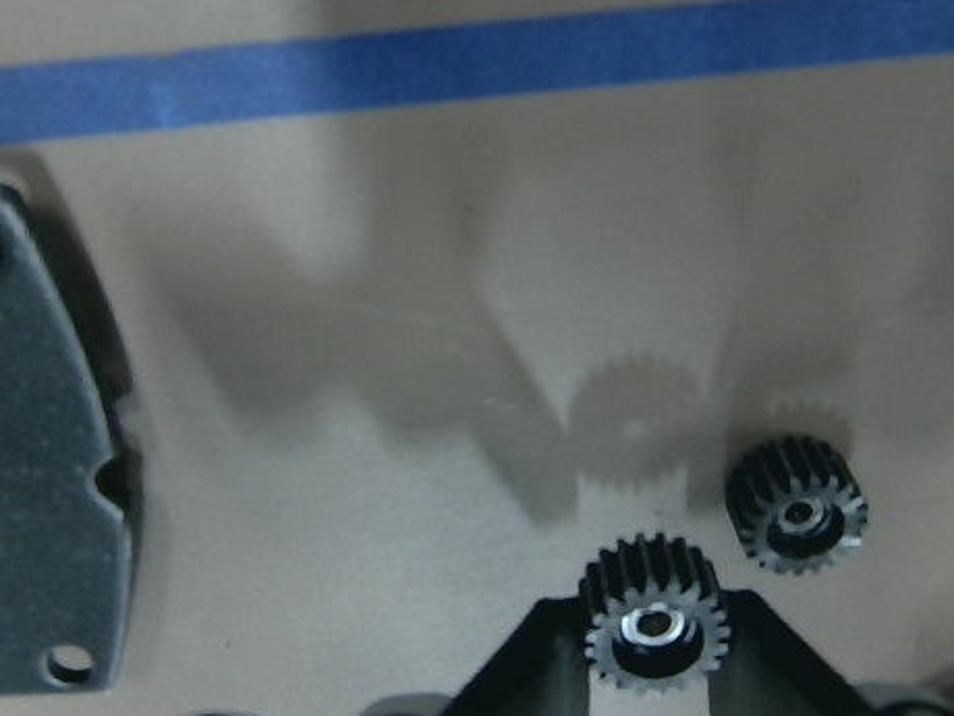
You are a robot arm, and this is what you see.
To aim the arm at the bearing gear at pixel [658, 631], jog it 0.001 metres right and 0.009 metres up.
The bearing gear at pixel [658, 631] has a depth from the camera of 0.143 metres.
